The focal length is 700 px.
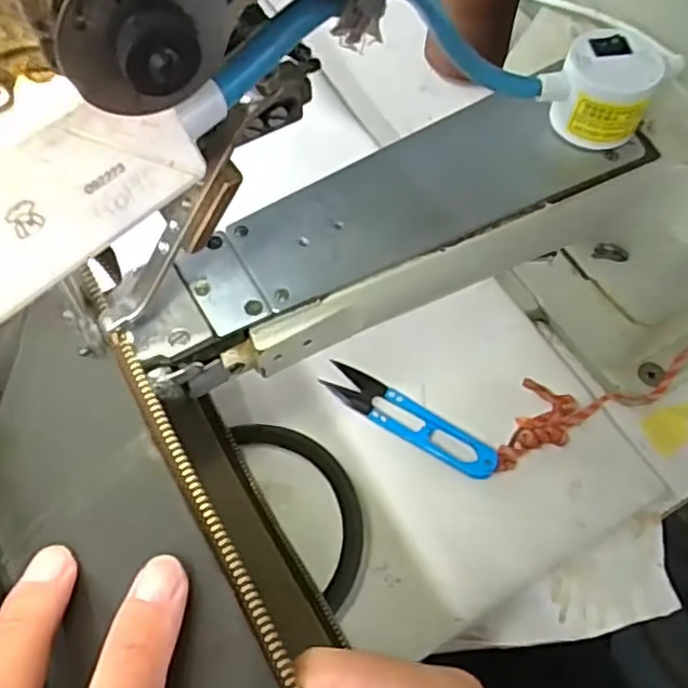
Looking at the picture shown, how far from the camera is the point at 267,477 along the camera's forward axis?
35.7 cm

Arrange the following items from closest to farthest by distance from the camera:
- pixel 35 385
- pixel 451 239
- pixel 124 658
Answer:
pixel 124 658
pixel 35 385
pixel 451 239

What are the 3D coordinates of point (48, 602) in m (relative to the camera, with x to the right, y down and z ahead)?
(-0.082, 0.071, 0.194)

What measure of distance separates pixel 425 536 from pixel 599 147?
0.193m

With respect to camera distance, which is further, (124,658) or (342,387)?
(342,387)

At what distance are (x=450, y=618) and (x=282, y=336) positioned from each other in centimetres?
16.2

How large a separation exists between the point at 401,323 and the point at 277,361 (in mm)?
142

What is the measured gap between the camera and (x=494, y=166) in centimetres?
28.2

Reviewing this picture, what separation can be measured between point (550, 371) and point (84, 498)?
25.9cm

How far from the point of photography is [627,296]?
35.2 cm

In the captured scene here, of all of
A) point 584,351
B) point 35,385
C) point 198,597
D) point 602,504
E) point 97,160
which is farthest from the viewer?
point 584,351

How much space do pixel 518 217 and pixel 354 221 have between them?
0.065 meters

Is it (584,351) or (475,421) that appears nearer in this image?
(475,421)

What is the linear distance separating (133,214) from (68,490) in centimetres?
12.0

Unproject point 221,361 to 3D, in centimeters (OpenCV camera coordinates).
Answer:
(-4.5, 0.7, 25.6)

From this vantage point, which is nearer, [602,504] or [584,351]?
[602,504]

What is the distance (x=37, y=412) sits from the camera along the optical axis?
23.5 centimetres

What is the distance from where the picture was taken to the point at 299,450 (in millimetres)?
352

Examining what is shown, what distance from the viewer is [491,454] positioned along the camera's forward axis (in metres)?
0.354

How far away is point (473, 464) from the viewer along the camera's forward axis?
353 mm

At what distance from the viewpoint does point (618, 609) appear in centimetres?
36.0

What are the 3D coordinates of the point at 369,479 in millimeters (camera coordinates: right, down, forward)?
(13, 69, 357)

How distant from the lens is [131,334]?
0.240 meters
